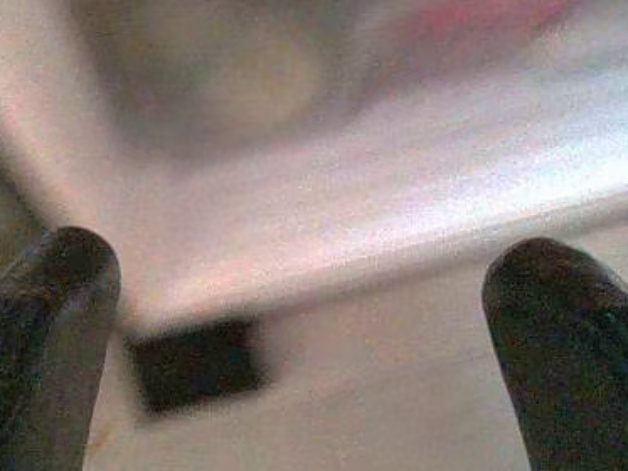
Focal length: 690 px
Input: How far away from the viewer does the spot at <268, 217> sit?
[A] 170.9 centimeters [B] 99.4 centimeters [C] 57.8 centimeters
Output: C
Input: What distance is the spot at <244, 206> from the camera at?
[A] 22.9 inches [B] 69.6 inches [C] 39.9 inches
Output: A
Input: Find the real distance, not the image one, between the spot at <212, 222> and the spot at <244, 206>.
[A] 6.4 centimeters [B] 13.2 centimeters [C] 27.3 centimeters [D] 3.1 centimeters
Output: D
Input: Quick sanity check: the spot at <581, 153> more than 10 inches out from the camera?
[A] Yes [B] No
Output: A
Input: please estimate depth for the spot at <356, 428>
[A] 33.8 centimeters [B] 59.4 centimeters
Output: B
